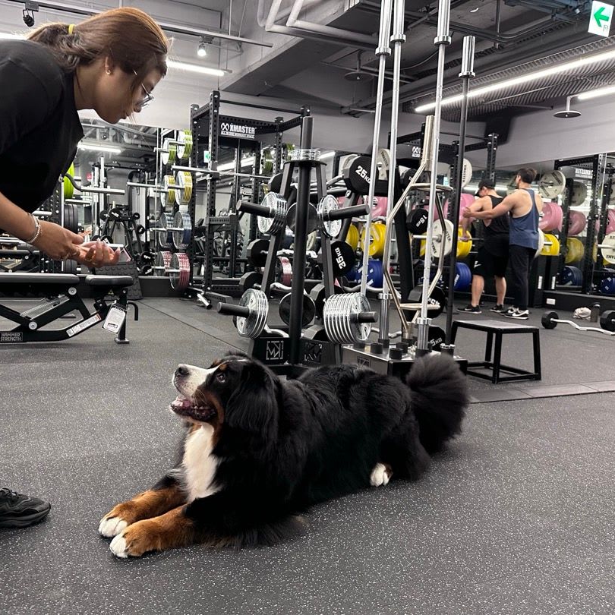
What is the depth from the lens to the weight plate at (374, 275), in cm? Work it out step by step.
Opposite edges: (375, 258), (374, 288)
Physical size across the view ≈ 36.6 cm
Size in the image = √((375 − 374)² + (288 − 258)²) = 30 px
Focal length ≈ 520 px
Distance = focal length × physical size / size in the image = 520 × 36.6 / 30 = 634.4 cm
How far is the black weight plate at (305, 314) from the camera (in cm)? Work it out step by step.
Opposite edges: (278, 310), (316, 310)
Physical size across the view ≈ 23.7 cm
Size in the image = 316 − 278 = 38 px
Distance = focal length × physical size / size in the image = 520 × 23.7 / 38 = 324.3 cm
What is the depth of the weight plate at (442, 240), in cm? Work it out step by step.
Opposite edges: (438, 219), (437, 257)
Physical size across the view ≈ 37.6 cm
Size in the image = √((438 − 437)² + (257 − 219)²) = 38 px
Distance = focal length × physical size / size in the image = 520 × 37.6 / 38 = 514.5 cm
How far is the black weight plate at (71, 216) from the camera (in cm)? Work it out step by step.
Opposite edges: (73, 204), (72, 231)
Physical size across the view ≈ 31.1 cm
Size in the image = √((73 − 72)² + (231 − 204)²) = 27 px
Distance = focal length × physical size / size in the image = 520 × 31.1 / 27 = 599.0 cm
